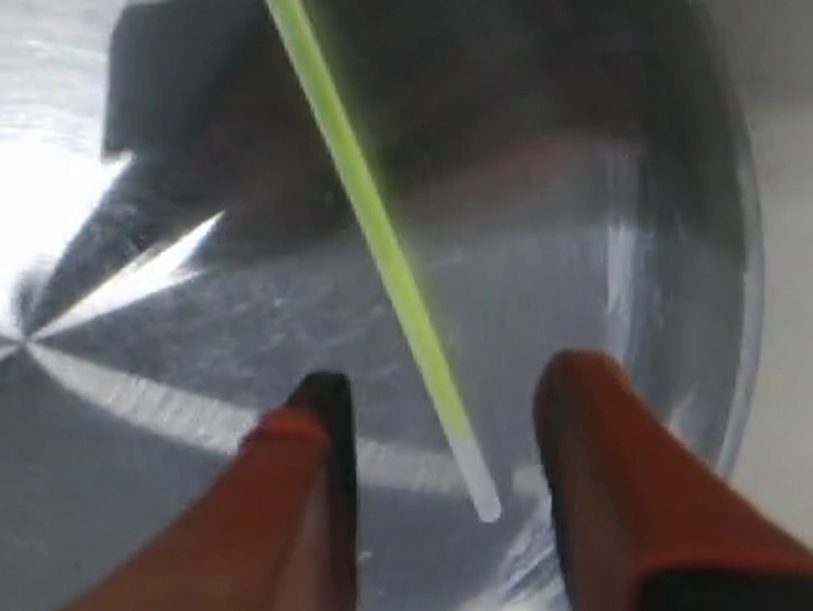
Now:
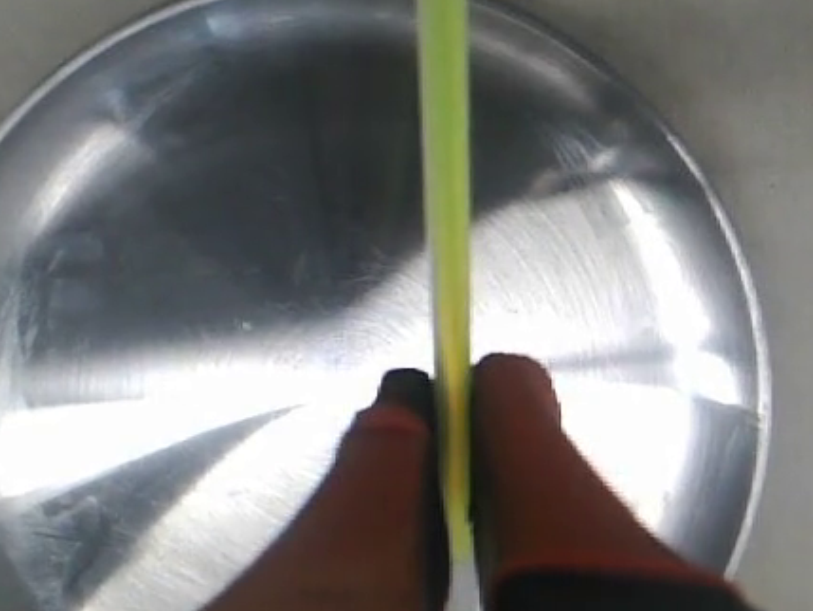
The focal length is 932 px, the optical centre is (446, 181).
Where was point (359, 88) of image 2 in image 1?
out of view
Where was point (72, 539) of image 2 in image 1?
out of view
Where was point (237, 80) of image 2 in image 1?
out of view
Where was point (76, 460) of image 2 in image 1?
out of view
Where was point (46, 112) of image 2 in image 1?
out of view
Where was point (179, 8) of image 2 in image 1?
out of view
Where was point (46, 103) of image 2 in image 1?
out of view
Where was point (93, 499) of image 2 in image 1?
out of view
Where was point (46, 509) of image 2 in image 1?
out of view
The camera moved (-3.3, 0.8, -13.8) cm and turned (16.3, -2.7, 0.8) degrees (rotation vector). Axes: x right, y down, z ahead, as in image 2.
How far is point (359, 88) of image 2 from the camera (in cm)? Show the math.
Same point in image 1: out of view, so can't triangulate
Depth by eye ~ 29.0 cm
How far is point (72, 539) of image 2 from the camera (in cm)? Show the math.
Same point in image 1: out of view, so can't triangulate
Depth by eye ~ 29.1 cm
